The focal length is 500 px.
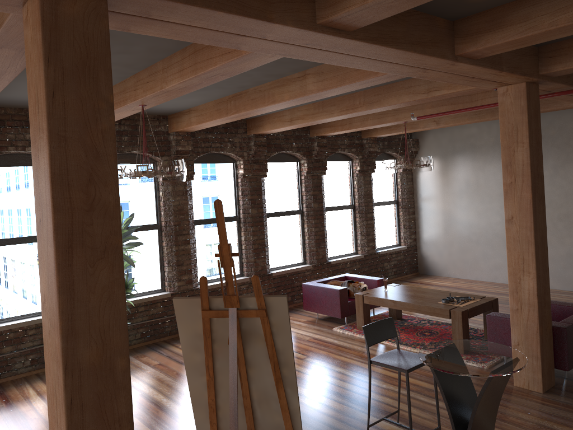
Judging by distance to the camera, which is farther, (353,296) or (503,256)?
(503,256)

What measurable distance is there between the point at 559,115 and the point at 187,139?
21.9 feet

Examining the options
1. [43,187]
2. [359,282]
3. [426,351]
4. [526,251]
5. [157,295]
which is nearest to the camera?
[43,187]

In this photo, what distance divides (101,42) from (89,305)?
116 centimetres

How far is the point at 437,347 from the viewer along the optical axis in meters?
3.71

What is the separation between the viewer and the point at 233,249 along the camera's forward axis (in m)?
8.53

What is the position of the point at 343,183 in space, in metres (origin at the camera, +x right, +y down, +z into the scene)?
(1.18, -0.18, 10.34)

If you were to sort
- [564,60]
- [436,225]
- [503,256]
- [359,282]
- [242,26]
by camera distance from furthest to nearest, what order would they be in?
1. [436,225]
2. [503,256]
3. [359,282]
4. [564,60]
5. [242,26]

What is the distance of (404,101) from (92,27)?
14.5 feet

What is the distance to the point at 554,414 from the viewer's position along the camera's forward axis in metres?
4.48

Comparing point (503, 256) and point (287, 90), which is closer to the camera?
point (287, 90)

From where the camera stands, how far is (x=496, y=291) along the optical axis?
30.6 feet

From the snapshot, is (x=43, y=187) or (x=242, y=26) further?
(x=242, y=26)

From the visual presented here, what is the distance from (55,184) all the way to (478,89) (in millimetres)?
4613

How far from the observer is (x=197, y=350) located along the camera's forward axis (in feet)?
9.97

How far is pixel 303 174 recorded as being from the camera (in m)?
9.47

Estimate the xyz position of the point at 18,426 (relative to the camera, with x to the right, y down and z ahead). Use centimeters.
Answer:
(-263, 230, 485)

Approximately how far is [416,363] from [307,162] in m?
5.80

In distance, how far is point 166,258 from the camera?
762cm

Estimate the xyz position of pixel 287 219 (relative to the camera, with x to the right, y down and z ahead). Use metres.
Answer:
(0.02, 0.52, 9.31)

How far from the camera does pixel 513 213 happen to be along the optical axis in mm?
5029

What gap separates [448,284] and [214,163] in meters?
5.45

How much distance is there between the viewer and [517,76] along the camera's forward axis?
4.61 meters
